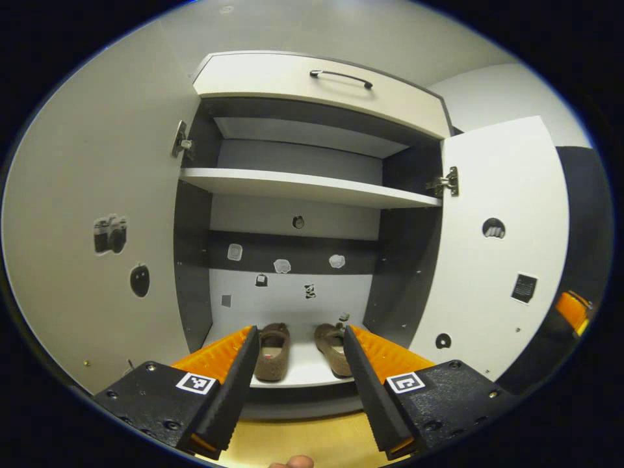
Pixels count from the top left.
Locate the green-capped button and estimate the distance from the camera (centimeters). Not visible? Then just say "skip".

skip

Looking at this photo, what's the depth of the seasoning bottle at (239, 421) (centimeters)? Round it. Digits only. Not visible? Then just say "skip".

skip

